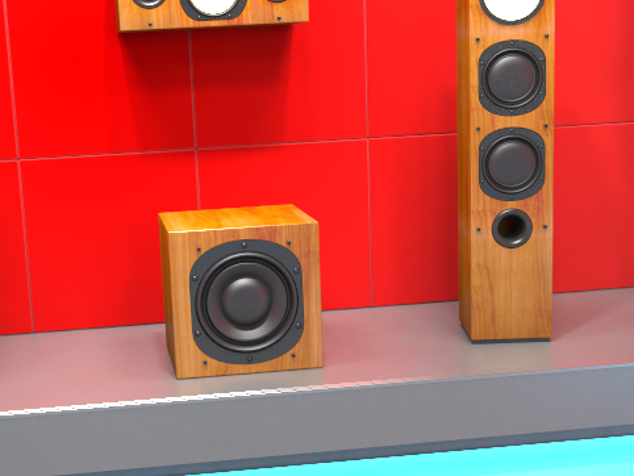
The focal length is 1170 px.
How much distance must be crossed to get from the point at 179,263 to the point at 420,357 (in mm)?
652

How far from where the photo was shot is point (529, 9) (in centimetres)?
289

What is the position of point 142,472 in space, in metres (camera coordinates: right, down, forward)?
(-0.43, 0.58, 2.82)

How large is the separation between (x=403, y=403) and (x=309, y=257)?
1.34 feet

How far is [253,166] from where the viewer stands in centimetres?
335

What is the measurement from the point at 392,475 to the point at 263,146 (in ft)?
3.45

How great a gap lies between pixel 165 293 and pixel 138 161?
0.47 m

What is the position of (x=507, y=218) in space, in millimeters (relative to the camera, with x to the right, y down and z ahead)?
(509, -49, 3203)

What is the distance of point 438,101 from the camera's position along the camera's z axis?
3.43m

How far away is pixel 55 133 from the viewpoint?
3230 millimetres

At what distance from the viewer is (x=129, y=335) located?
3233 millimetres

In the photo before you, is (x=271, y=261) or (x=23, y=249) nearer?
(x=271, y=261)

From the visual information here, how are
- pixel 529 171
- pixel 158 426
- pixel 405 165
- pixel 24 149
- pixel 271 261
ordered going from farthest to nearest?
1. pixel 405 165
2. pixel 24 149
3. pixel 529 171
4. pixel 271 261
5. pixel 158 426

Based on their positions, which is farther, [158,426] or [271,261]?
[271,261]

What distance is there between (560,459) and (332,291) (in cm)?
88

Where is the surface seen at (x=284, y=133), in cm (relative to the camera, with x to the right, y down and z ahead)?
(-9, -30, 336)

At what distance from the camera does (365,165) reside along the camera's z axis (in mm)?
3419

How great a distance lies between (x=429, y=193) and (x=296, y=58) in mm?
558

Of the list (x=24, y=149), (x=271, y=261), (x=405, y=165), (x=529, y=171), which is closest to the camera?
(x=271, y=261)

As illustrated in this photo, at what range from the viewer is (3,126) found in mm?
3200

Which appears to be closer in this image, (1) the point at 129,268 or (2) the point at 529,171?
(2) the point at 529,171

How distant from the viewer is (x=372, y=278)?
3474 millimetres

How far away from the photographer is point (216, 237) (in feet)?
9.00
